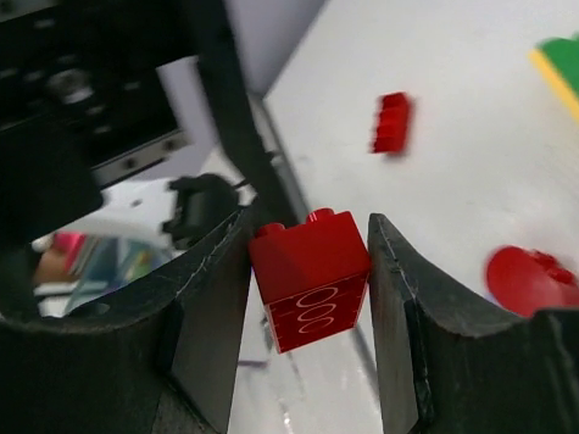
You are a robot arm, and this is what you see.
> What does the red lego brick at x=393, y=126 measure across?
I'd estimate 3.2 cm.
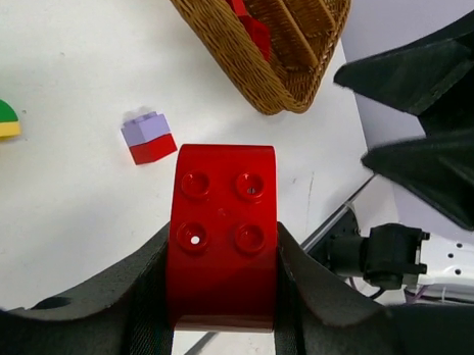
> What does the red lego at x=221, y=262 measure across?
I'd estimate 3.0 cm.
